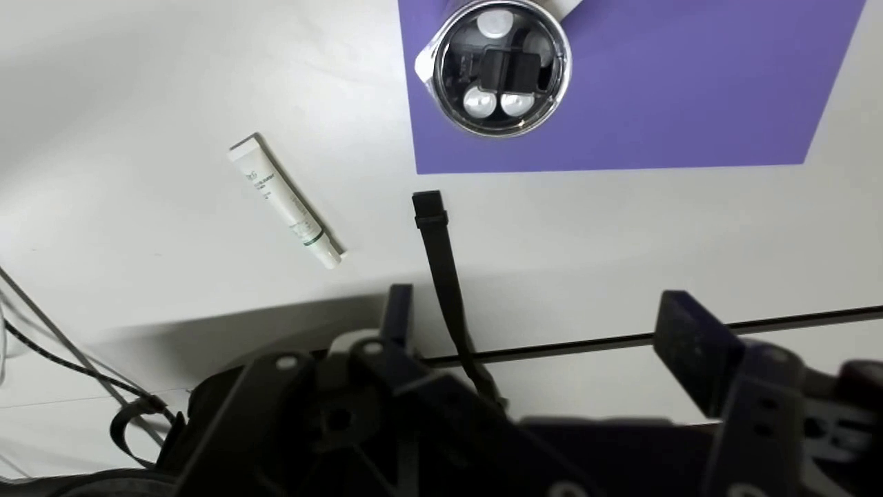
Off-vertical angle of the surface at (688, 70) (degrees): 90 degrees
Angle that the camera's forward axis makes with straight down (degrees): 36 degrees
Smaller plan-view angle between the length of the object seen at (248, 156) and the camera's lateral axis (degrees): 55 degrees
